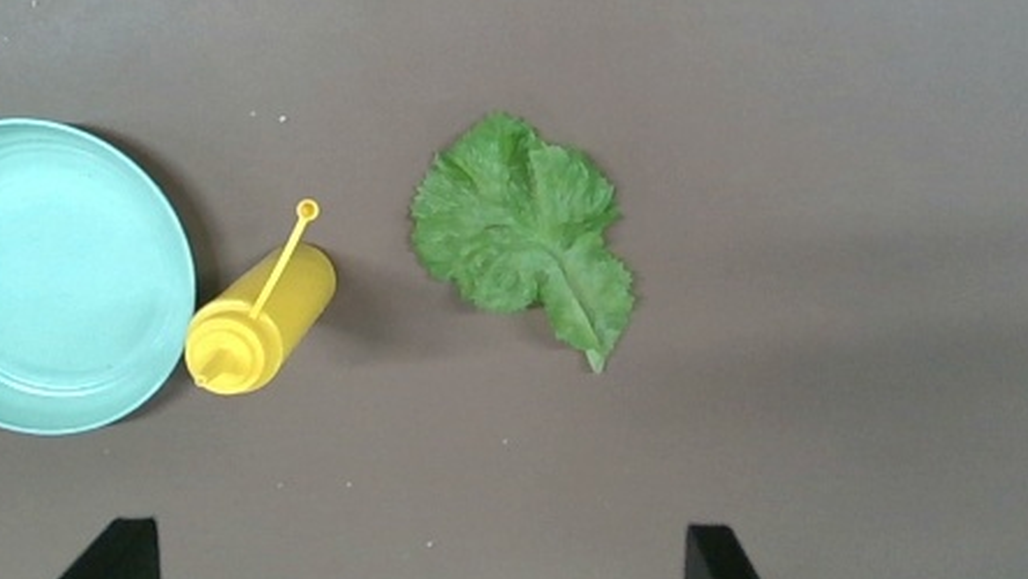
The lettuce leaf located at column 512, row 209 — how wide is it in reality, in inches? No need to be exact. 6
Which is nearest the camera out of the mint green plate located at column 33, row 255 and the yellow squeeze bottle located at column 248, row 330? yellow squeeze bottle
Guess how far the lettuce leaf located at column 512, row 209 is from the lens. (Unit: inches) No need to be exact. 21
